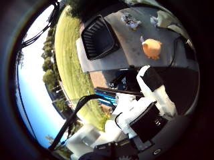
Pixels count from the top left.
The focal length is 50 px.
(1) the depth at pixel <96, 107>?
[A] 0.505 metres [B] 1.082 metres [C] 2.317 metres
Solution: [C] 2.317 metres
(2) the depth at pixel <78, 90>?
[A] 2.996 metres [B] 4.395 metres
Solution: [A] 2.996 metres
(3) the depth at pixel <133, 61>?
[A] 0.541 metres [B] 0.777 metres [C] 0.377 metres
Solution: [C] 0.377 metres
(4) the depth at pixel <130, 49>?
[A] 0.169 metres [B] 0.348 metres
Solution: [B] 0.348 metres
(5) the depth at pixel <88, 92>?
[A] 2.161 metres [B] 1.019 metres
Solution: [A] 2.161 metres
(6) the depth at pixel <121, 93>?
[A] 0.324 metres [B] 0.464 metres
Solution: [A] 0.324 metres
